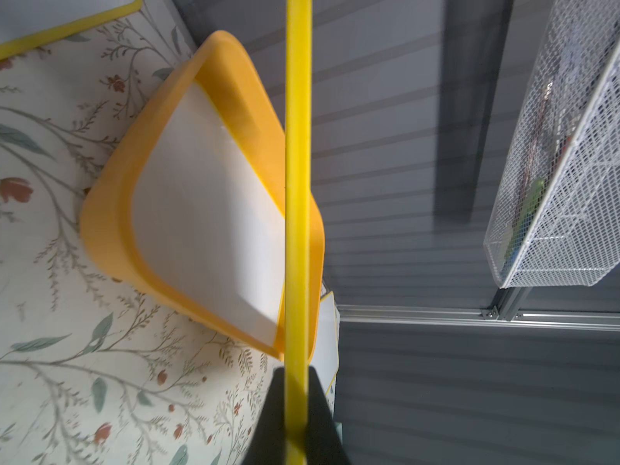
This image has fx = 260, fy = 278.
Distance between the point at (573, 86) and the point at (58, 354) please
Use millimeters. Roughly is fine.
440
Distance between the point at (250, 353) and the point at (298, 31) please
Use millimeters. Roughly is fine.
369
Distance between the point at (157, 376) and the point at (423, 143) please
Use millimeters. Roughly is fine.
433
does the camera sit more than 110 millimeters from the point at (550, 61)
Write 1 for yes and 0 for no.
1
